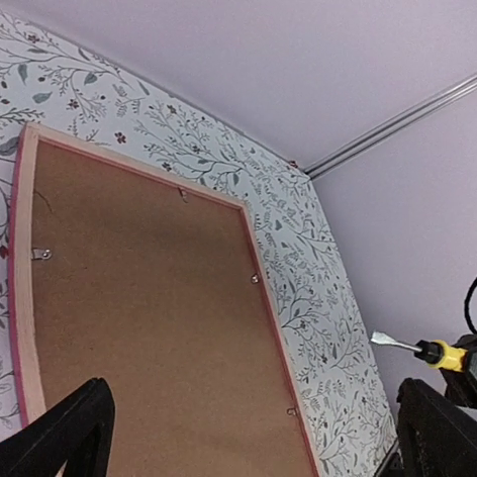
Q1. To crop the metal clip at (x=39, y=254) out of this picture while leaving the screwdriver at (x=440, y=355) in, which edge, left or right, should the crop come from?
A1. Left

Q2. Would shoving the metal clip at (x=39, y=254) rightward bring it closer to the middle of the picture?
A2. Yes

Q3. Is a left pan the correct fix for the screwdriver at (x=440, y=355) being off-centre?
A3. No

